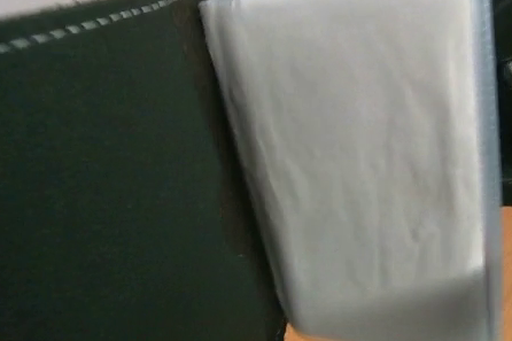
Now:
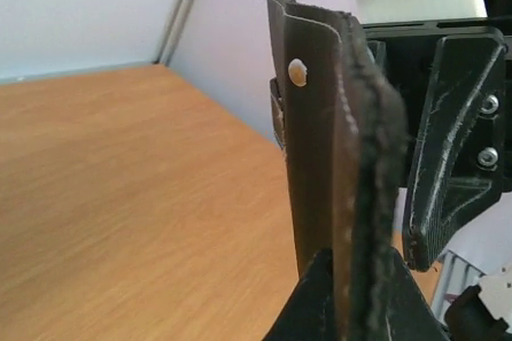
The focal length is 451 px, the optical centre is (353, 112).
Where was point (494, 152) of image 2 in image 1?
moved
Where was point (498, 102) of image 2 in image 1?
moved
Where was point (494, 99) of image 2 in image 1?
moved
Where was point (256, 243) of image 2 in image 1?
hidden
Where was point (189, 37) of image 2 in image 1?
out of view
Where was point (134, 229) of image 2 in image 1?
hidden
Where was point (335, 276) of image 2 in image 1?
on the gripper
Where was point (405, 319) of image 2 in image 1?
on the gripper
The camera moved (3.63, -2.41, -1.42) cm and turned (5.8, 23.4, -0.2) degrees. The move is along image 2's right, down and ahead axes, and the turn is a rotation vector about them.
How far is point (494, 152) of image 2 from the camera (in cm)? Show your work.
Match in image 1: it moved, so can't triangulate
Estimated depth ≈ 16.1 cm
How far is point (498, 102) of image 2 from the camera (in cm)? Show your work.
Match in image 1: it moved, so can't triangulate
Estimated depth ≈ 15.4 cm
